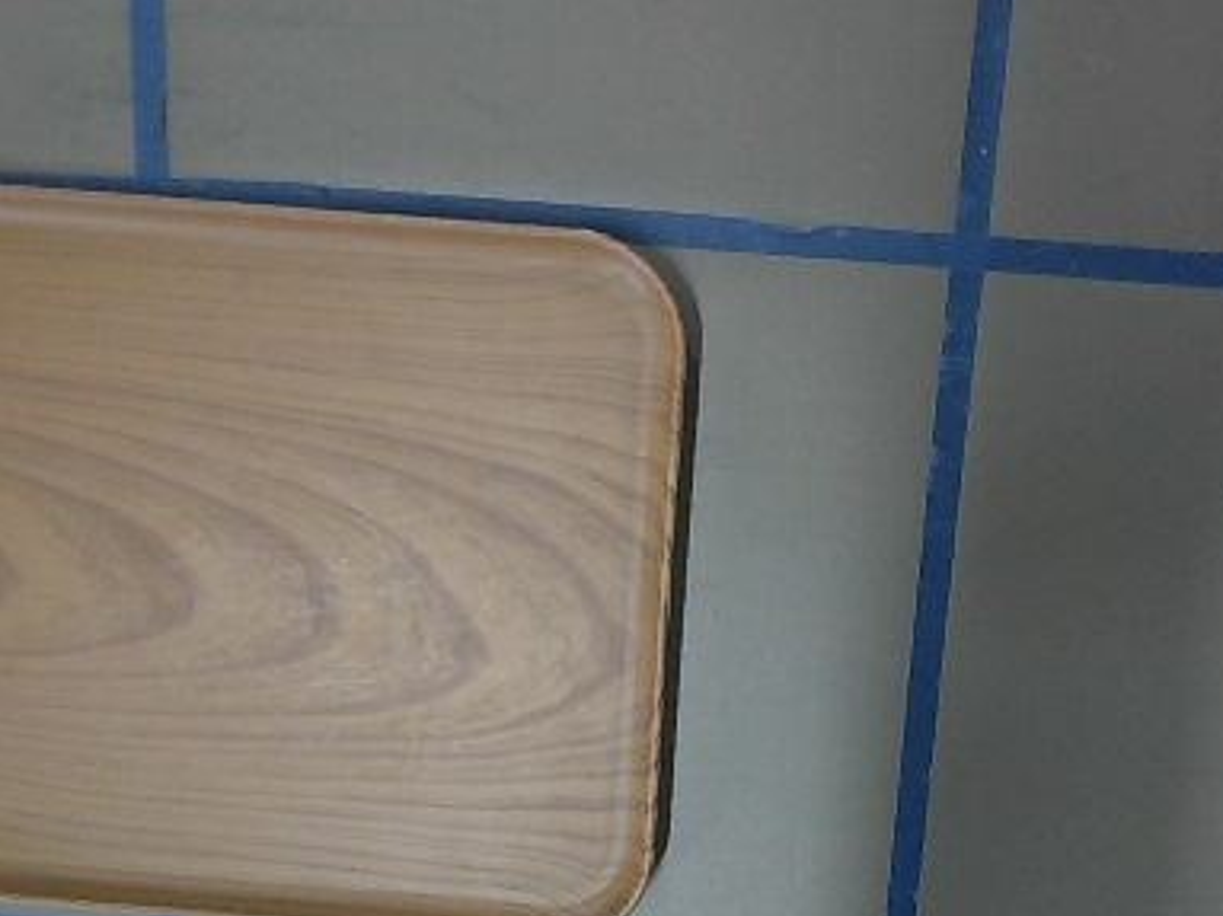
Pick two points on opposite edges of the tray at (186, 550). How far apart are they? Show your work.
Real size ~ 22.6 cm
Opposite edges: (168, 908), (225, 205)
Apparent size = sqrt((225 - 168)**2 + (908 - 205)**2) = 705 px
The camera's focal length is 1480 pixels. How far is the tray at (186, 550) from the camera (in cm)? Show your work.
Distance = focal length * real size / apparent size = 1480 * 22.6 / 705 = 47.4 cm
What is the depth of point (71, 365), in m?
0.45
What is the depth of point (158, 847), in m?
0.49
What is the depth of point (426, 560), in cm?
46.3
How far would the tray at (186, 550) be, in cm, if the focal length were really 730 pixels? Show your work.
Distance = focal length * real size / apparent size = 730 * 22.6 / 705 = 23.4 cm
